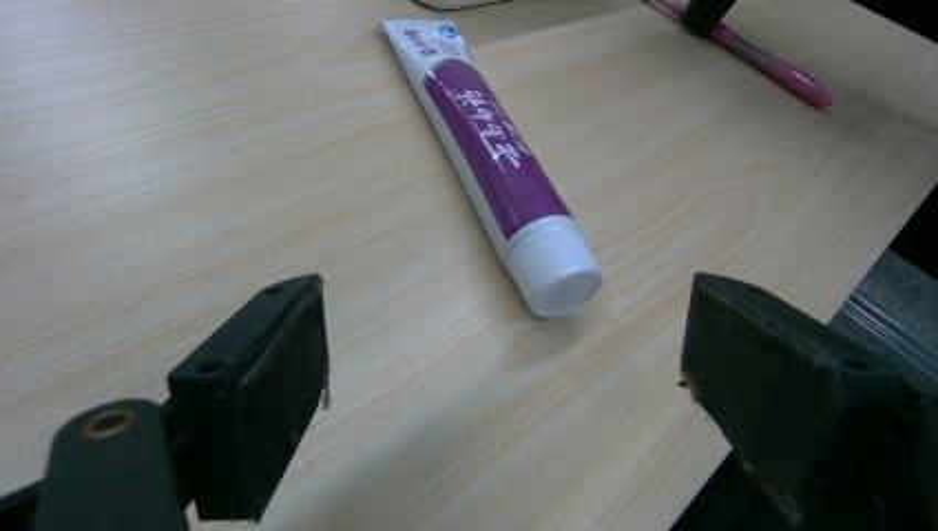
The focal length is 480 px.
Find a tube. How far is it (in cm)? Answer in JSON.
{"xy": [532, 228], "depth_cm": 16.2}
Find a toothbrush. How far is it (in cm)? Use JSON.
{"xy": [784, 71], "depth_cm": 32.5}
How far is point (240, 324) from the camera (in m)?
0.08
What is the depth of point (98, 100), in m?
0.20
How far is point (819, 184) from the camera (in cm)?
26.5
